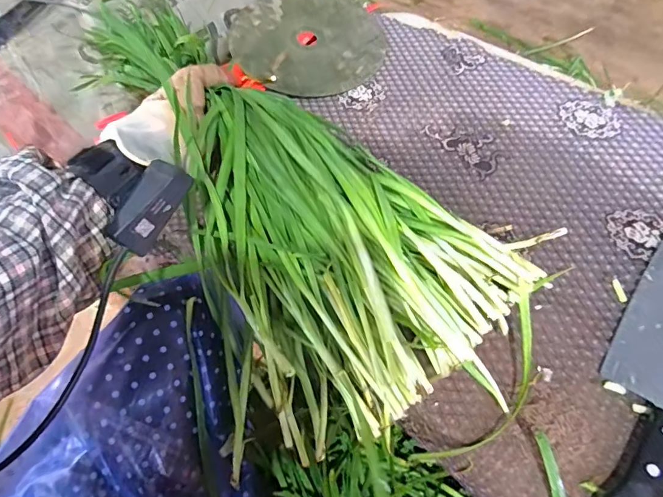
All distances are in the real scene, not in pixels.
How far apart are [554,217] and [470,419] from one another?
22.1 cm

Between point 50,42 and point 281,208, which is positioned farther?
point 50,42

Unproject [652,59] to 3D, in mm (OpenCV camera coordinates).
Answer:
(763, -450, 1080)

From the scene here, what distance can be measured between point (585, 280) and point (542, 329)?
6.8cm

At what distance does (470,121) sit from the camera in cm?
51.6

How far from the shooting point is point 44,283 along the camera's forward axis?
0.286 metres

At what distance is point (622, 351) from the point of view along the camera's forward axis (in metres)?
0.368

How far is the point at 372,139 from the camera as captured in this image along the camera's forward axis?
1.680 feet

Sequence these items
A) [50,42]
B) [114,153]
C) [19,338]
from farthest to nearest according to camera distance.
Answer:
[50,42]
[114,153]
[19,338]

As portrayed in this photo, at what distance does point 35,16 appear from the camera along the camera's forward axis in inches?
22.49

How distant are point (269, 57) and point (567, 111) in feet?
1.199

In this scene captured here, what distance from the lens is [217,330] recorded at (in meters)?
0.390

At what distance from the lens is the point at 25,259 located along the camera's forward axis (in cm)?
25.9

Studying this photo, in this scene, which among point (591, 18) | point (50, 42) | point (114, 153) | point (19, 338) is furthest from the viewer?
point (591, 18)

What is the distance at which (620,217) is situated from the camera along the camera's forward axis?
0.439 meters

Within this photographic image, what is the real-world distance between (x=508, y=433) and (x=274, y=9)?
0.590m

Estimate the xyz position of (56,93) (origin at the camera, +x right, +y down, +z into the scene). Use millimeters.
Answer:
(-332, -187, 515)

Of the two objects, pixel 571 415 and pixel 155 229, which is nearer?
pixel 155 229

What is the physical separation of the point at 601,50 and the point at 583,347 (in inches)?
40.37

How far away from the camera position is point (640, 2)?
1.202 m

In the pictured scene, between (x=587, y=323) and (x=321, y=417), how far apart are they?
9.56 inches

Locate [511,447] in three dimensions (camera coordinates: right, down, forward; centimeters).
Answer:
(13.7, 15.3, 33.8)

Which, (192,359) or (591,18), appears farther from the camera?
(591,18)
